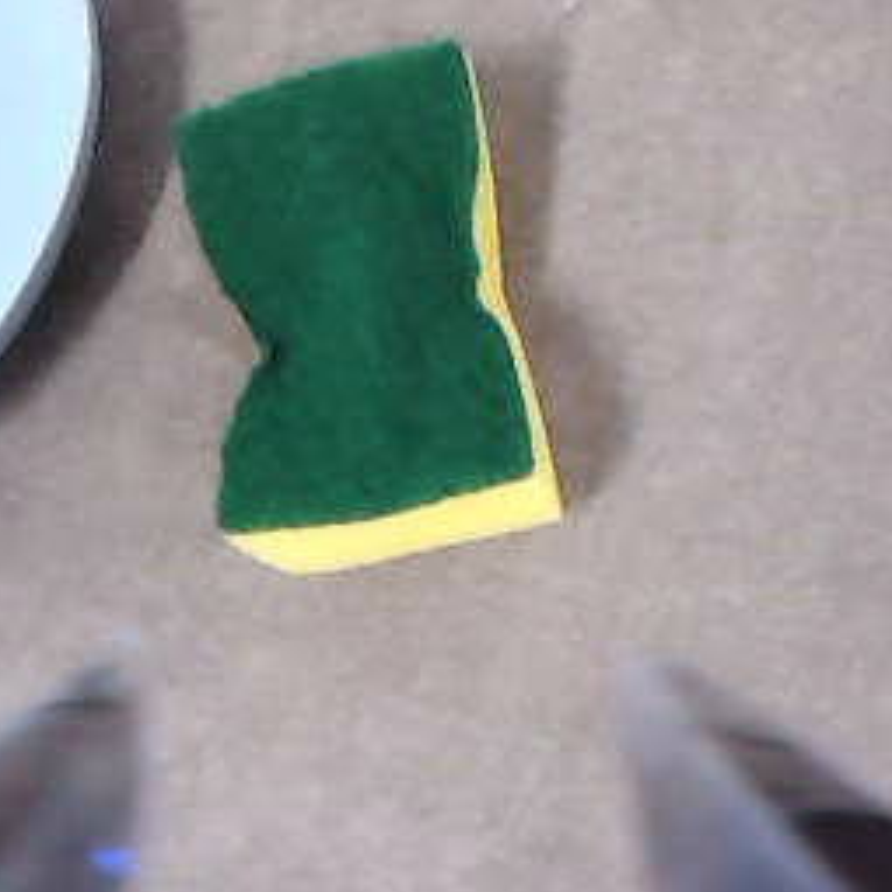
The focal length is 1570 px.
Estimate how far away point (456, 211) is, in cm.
32.5
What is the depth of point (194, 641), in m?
0.349
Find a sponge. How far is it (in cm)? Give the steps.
Position in the image: (383, 439)
Edge pixels: (303, 75), (399, 556)
Span in the image = sqrt((399 - 303)**2 + (556 - 75)**2) = 490 px
Actual span ~ 10.4 cm
Depth = focal length * actual span / span in the image = 1570 * 10.4 / 490 = 33.3 cm
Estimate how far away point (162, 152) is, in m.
0.388
